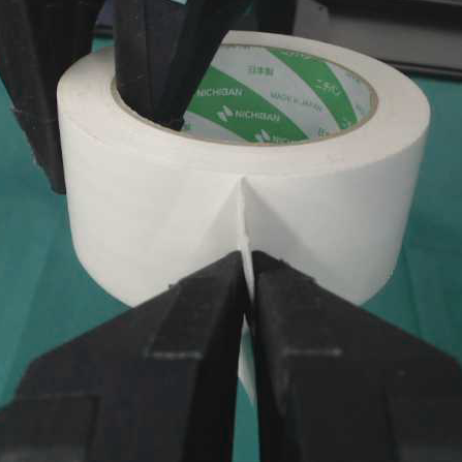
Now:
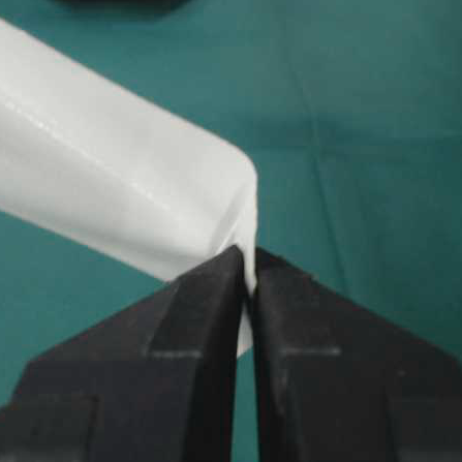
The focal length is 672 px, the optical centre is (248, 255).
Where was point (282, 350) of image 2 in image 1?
on the gripper
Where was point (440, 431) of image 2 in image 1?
on the gripper
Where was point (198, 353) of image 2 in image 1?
on the gripper
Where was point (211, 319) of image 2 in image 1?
on the gripper
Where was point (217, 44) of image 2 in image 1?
hidden
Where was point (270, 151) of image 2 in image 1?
hidden
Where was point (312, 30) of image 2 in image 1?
hidden
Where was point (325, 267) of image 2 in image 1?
hidden
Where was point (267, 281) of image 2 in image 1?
on the gripper
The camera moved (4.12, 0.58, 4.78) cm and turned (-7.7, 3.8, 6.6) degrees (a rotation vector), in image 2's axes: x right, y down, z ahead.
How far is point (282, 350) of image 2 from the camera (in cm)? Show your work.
Same point in image 1: it moves with the camera, so can't triangulate
Depth by eye ≈ 9.8 cm
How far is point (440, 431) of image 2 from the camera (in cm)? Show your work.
Same point in image 1: it moves with the camera, so can't triangulate
Depth by eye ≈ 7.9 cm
